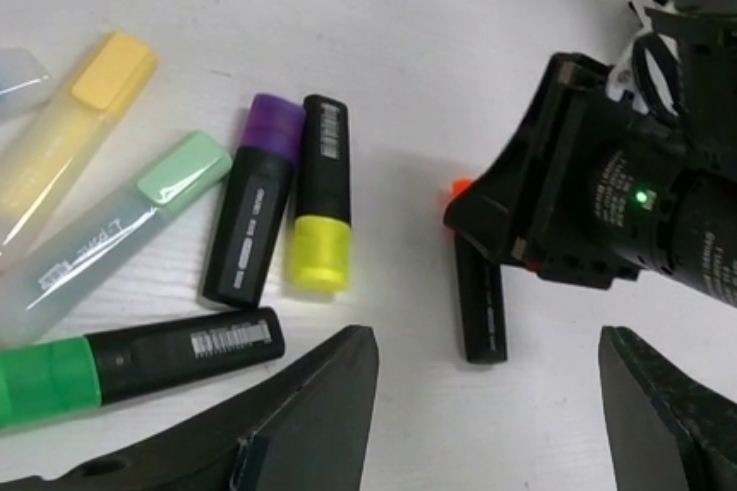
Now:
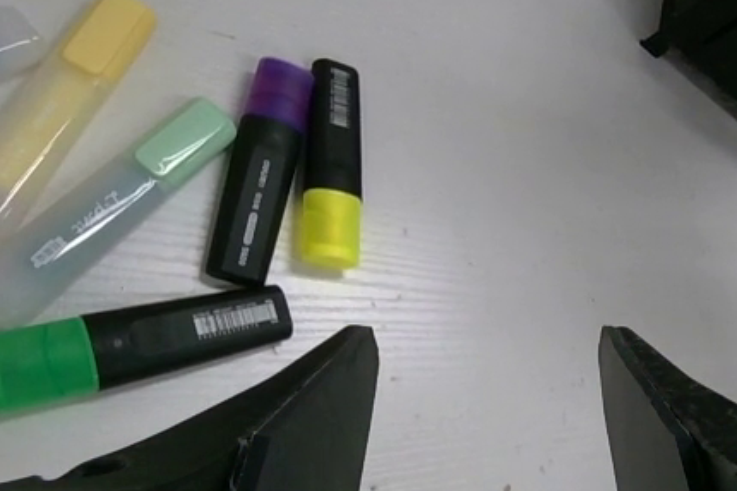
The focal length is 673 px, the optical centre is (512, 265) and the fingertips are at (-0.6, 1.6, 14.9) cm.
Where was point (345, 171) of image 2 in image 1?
[335, 199]
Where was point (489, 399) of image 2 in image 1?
[474, 417]
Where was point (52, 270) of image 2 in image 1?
[57, 292]
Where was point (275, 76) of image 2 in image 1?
[269, 111]
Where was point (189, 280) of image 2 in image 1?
[186, 303]
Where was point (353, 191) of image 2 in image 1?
[343, 218]
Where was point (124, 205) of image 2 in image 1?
[127, 231]
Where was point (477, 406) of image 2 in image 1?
[463, 423]
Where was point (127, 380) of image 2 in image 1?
[128, 396]
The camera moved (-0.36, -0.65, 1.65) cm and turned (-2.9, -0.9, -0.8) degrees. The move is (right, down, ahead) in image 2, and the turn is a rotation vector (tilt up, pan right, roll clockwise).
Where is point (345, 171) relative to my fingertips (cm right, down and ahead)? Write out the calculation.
Same point in image 1: (335, 199)
Lens distortion: small
Without the rotation = (335, 199) rotated by (2.9, 0.9, 0.8) degrees = (346, 162)
Disparity in y = 162 - 171 = -9 px, too small to triangulate
Depth by eye ≈ 30.7 cm
Right of the camera = (x - centre x) × depth / focal length = (345 - 512) × 30.7 / 673 = -7.6 cm
Down from the camera = (y - centre y) × depth / focal length = (171 - 265) × 30.7 / 673 = -4.3 cm
From the fingertips = (right, down, depth) - fingertips = (-7.6, -4.3, 30.7) - (-0.6, 1.6, 14.9) = (-7.0, -5.9, 15.8) cm
Between the fingers? no
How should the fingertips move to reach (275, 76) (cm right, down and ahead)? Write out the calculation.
Same point in image 1: (269, 111)
Lens distortion: small
Without the rotation = (269, 111) rotated by (2.9, 0.9, 0.8) degrees = (280, 72)
Disparity in x = 280 - 275 = 5 px, too small to triangulate
Depth by eye ≈ 30.1 cm
Right of the camera = (x - centre x) × depth / focal length = (275 - 512) × 30.1 / 673 = -10.6 cm
Down from the camera = (y - centre y) × depth / focal length = (76 - 265) × 30.1 / 673 = -8.5 cm
From the fingertips = (right, down, depth) - fingertips = (-10.6, -8.5, 30.1) - (-0.6, 1.6, 14.9) = (-10.0, -10.1, 15.2) cm
Between the fingers? no
